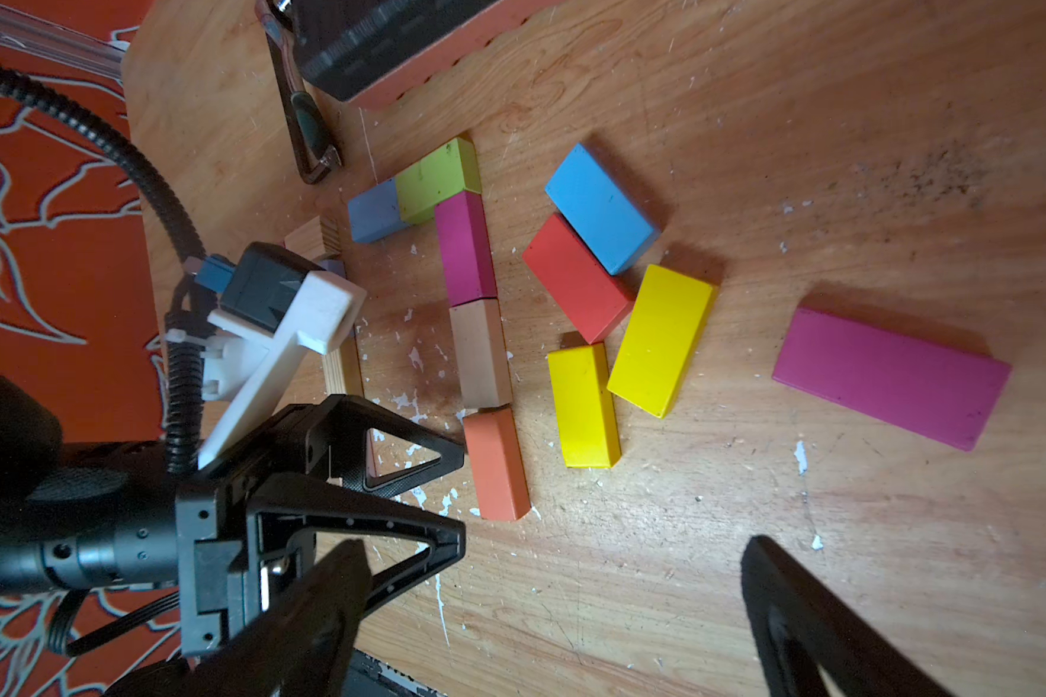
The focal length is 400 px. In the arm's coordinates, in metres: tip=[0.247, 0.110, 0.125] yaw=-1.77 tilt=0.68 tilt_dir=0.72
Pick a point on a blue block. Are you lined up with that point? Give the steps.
Blue block: at (610, 224)
Where the gripper would land if it went straight down: (687, 432)
Offset right in the picture ≈ -0.035 m
Offset up in the picture ≈ 0.092 m
Picture right, in the arm's axes = (cos(yaw), sin(yaw)) = (cos(-1.77), sin(-1.77)) = (-0.198, -0.980)
Picture up, in the arm's axes = (-sin(yaw), cos(yaw)) = (0.980, -0.198)
Move = offset right × picture right + offset up × picture up = -0.035 × (-0.198, -0.980) + 0.092 × (0.980, -0.198) = (0.097, 0.016) m
Goal = tip + move = (0.247, 0.110) + (0.097, 0.016) = (0.344, 0.126) m
Length of the move = √(0.097² + 0.016²) = 0.098 m
Lined up (within 0.02 m)? 0.098 ≥ 0.02, so no
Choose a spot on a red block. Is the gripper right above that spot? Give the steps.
Red block: at (594, 298)
Where the gripper would land if it went straight down: (687, 432)
Offset right in the picture ≈ -0.043 m
Offset up in the picture ≈ 0.060 m
Picture right, in the arm's axes = (cos(yaw), sin(yaw)) = (cos(-1.77), sin(-1.77)) = (-0.198, -0.980)
Picture up, in the arm's axes = (-sin(yaw), cos(yaw)) = (0.980, -0.198)
Move = offset right × picture right + offset up × picture up = -0.043 × (-0.198, -0.980) + 0.060 × (0.980, -0.198) = (0.067, 0.030) m
Goal = tip + move = (0.247, 0.110) + (0.067, 0.030) = (0.314, 0.140) m
Length of the move = √(0.067² + 0.030²) = 0.073 m
Lined up (within 0.02 m)? 0.073 ≥ 0.02, so no
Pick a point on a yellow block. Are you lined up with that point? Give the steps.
Yellow block: at (677, 298)
Where the gripper would land if it went straight down: (687, 432)
Offset right in the picture ≈ -0.002 m
Offset up in the picture ≈ 0.059 m
Picture right, in the arm's axes = (cos(yaw), sin(yaw)) = (cos(-1.77), sin(-1.77)) = (-0.198, -0.980)
Picture up, in the arm's axes = (-sin(yaw), cos(yaw)) = (0.980, -0.198)
Move = offset right × picture right + offset up × picture up = -0.002 × (-0.198, -0.980) + 0.059 × (0.980, -0.198) = (0.058, -0.010) m
Goal = tip + move = (0.247, 0.110) + (0.058, -0.010) = (0.305, 0.100) m
Length of the move = √(0.058² + (-0.010)²) = 0.059 m
Lined up (within 0.02 m)? 0.059 ≥ 0.02, so no
